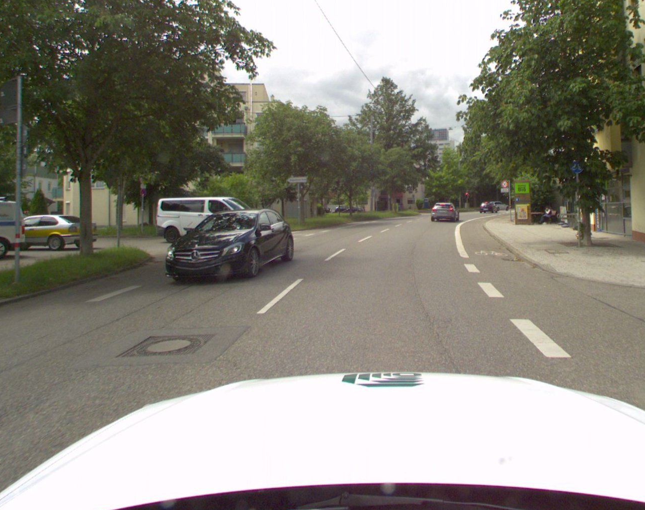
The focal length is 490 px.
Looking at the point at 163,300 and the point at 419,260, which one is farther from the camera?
the point at 419,260

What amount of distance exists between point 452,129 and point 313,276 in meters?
44.7

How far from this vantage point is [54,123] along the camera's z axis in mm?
15600

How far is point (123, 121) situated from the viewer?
14888 mm

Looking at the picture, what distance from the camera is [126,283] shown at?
1131 cm

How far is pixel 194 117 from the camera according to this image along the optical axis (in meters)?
14.5

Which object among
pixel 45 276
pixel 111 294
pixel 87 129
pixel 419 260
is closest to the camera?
pixel 111 294

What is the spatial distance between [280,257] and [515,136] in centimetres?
920

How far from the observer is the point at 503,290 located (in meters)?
8.30

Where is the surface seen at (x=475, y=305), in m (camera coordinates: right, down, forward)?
(2.26, 0.72, 7.06)

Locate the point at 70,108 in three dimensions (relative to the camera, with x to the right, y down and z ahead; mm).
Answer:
(-7318, -4286, 14693)

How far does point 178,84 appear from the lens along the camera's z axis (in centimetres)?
1358

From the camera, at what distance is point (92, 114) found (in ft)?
44.9

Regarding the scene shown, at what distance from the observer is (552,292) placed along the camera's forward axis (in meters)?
8.00

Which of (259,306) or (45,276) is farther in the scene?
(45,276)

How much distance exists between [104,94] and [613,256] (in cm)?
1487

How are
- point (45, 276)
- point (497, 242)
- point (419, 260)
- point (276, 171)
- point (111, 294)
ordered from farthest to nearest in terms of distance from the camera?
point (276, 171), point (497, 242), point (419, 260), point (45, 276), point (111, 294)

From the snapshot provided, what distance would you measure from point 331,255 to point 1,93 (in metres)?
8.70

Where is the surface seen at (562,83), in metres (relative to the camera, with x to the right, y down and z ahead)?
(7.56, -5.26, 13.96)

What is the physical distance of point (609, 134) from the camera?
1724 cm

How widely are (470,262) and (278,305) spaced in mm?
6654

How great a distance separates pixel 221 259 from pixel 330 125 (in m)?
25.0

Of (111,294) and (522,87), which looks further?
(522,87)
